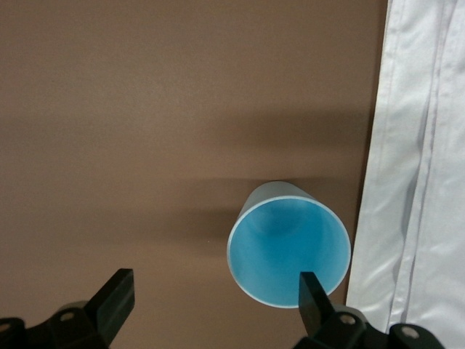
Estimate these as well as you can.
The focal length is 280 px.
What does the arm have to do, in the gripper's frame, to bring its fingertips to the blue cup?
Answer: Right: 5.6 centimetres, up: 0.2 centimetres, forward: 9.3 centimetres.
